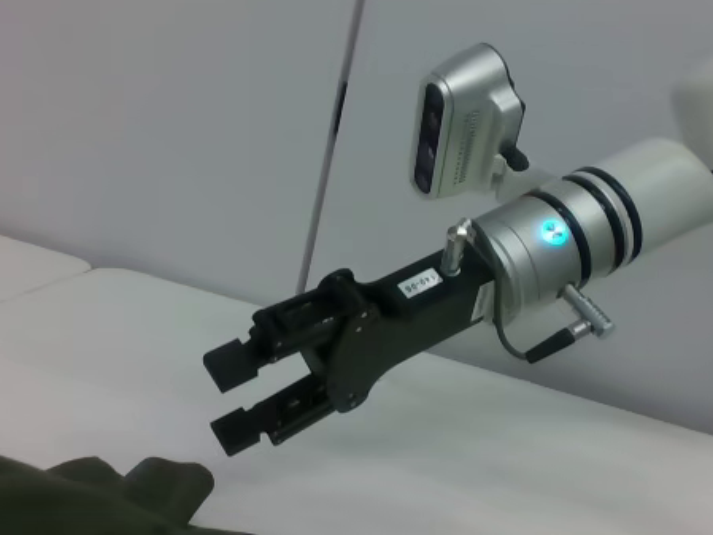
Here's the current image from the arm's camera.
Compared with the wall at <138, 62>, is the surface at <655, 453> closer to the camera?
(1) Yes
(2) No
1
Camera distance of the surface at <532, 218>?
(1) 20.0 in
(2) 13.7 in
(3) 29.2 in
1
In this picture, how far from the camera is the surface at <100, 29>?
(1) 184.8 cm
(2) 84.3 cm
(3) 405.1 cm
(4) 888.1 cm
2
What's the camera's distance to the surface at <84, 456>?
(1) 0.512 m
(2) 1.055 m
1
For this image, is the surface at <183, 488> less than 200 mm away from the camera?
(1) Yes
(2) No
2
